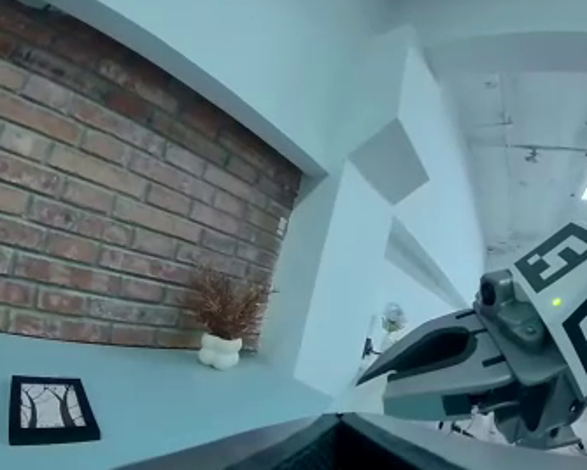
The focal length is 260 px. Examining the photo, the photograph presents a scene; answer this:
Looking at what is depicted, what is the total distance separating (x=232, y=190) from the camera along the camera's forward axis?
0.821m

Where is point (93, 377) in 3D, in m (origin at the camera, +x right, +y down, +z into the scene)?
(-0.368, 0.235, 0.383)

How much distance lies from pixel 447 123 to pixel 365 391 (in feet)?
7.926

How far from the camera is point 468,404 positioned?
116 millimetres

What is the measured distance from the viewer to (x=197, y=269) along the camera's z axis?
742 mm

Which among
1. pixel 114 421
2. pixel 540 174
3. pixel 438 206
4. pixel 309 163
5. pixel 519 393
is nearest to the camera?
pixel 519 393

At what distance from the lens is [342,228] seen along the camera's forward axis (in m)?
0.907

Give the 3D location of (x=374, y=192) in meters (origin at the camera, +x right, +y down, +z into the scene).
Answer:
(0.319, -0.179, 1.045)

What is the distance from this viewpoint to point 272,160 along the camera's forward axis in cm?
92.6

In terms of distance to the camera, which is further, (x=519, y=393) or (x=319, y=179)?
(x=319, y=179)

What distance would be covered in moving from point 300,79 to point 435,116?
0.708m

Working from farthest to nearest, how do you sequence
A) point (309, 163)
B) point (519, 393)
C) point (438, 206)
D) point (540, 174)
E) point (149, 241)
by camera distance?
point (540, 174) → point (438, 206) → point (309, 163) → point (149, 241) → point (519, 393)

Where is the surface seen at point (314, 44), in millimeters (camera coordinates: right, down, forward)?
(53, -652, 838)

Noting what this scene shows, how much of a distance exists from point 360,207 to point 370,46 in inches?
28.29

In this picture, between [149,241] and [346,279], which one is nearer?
[149,241]

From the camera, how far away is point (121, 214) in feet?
1.973

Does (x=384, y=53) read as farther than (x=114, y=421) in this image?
Yes

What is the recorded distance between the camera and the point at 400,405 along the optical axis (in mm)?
139

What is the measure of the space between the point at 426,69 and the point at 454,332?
128.4 centimetres

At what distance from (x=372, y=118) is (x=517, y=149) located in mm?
2495

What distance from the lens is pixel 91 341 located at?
53.3cm

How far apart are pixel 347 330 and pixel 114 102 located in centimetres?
100.4

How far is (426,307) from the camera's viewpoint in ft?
7.640
